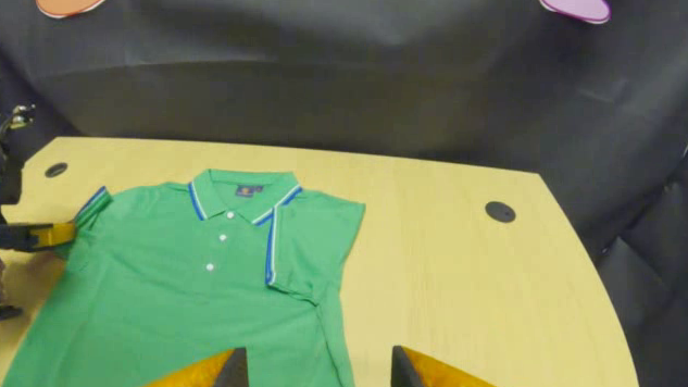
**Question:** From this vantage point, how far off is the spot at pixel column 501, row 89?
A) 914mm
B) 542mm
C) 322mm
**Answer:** B

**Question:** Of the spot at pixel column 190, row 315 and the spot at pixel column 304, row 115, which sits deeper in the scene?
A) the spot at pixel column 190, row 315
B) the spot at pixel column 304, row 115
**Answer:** B

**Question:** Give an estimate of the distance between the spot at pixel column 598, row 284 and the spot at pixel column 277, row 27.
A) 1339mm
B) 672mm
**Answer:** B

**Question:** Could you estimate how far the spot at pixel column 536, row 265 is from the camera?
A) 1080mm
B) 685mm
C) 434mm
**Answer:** C

